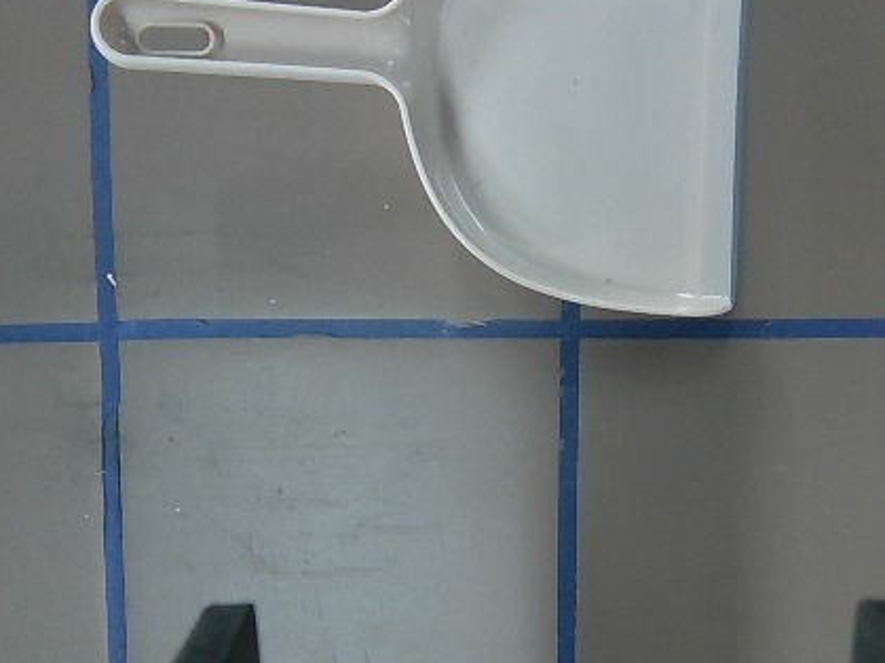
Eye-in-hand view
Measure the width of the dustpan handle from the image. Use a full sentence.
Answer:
The breadth of the dustpan handle is about 3.0 centimeters.
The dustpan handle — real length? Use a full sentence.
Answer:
The longest visible dimension of the dustpan handle is 13.9 centimeters.
